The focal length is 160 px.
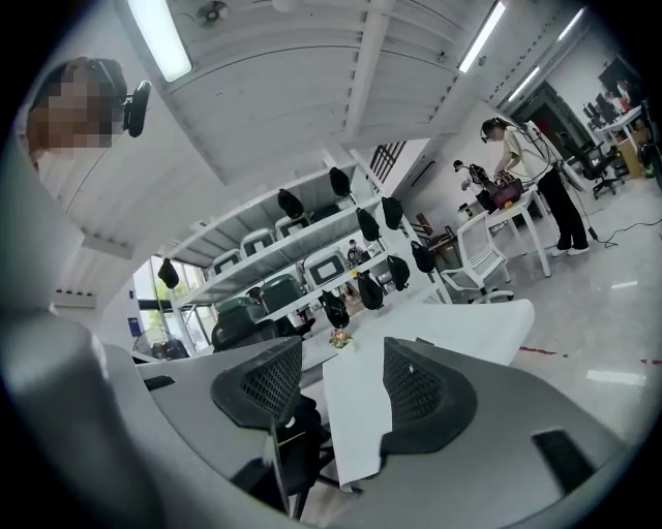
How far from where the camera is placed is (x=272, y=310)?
1.077m

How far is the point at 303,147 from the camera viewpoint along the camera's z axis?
6.043ft

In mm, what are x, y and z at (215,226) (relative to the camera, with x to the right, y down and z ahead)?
(-970, -300, 1055)

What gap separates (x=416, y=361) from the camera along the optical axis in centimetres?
6.1

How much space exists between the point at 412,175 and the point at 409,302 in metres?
4.575

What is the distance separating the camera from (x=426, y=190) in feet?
13.923

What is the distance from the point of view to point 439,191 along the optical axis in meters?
3.856

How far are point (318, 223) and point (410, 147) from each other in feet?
12.799

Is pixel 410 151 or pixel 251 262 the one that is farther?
pixel 410 151

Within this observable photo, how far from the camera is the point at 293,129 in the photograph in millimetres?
1595

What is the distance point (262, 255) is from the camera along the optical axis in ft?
3.387

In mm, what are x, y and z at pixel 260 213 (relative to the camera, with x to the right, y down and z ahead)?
(-668, -445, 1252)

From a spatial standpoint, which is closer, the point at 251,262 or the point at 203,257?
the point at 251,262

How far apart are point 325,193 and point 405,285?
1.166m

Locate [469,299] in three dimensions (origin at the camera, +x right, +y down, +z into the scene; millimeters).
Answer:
(1655, 438, 1590)

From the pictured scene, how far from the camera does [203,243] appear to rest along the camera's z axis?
1.124 m

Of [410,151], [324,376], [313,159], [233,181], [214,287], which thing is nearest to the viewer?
[324,376]

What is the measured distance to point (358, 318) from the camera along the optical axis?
4.447 ft

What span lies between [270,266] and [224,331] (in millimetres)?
698

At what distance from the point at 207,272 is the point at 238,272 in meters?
0.915

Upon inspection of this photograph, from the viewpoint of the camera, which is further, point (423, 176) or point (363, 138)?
point (423, 176)

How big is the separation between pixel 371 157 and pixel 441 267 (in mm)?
4269

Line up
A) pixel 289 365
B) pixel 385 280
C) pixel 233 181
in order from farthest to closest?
pixel 385 280 > pixel 233 181 > pixel 289 365
